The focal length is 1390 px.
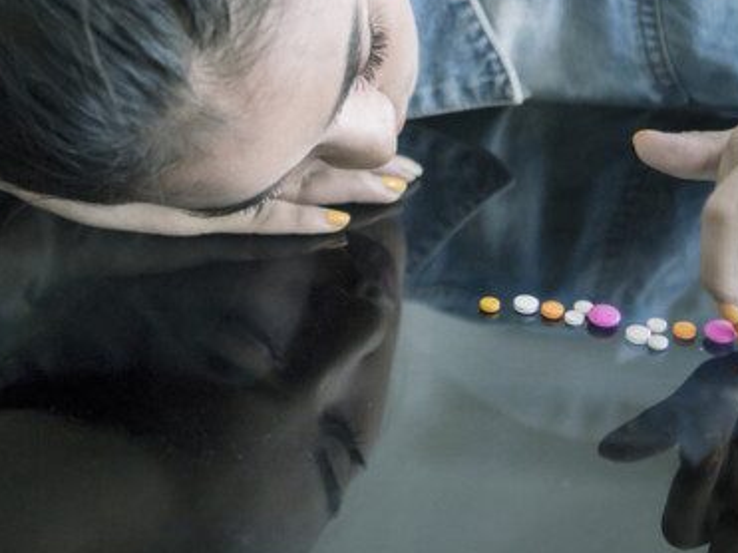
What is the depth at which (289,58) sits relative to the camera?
22.8 inches

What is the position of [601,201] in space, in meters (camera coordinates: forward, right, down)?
(0.76, 0.13, -0.04)

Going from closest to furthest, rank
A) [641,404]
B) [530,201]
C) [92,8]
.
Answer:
1. [92,8]
2. [641,404]
3. [530,201]

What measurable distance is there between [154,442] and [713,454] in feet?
0.78

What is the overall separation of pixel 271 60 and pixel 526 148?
0.86 feet

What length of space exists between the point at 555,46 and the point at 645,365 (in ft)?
0.90

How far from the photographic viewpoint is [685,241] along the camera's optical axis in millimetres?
726

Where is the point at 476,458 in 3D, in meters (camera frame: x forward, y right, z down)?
(0.59, 0.04, 0.08)

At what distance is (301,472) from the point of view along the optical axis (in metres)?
0.59

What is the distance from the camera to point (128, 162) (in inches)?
22.5

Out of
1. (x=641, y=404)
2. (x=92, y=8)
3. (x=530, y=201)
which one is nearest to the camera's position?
(x=92, y=8)

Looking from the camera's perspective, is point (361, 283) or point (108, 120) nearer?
point (108, 120)

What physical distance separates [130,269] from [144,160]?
135mm

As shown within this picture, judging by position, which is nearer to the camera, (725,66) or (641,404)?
(641,404)

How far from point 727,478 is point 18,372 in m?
0.31

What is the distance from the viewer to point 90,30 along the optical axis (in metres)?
0.53

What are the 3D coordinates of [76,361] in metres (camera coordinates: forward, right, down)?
(0.64, -0.13, 0.04)

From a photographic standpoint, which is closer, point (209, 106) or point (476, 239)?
point (209, 106)

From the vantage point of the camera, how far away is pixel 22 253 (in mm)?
710

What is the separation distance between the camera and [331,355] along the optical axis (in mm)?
647

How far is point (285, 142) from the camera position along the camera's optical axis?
60 centimetres

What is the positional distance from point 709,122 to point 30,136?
16.9 inches

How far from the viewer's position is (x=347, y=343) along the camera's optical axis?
0.66 m
